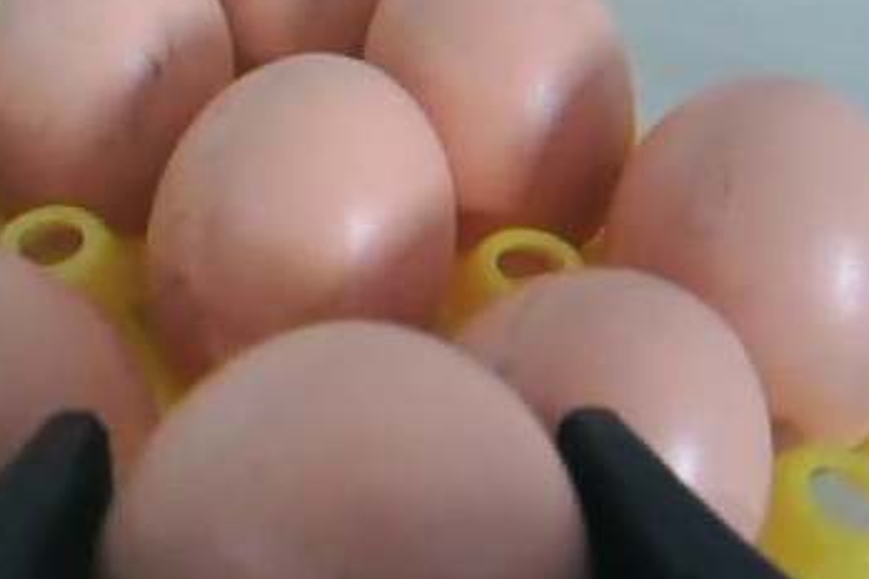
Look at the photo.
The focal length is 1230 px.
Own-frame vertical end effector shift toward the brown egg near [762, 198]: Up.
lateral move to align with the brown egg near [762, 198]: Right 5.4 centimetres.
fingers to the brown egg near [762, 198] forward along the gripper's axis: 4.1 centimetres.
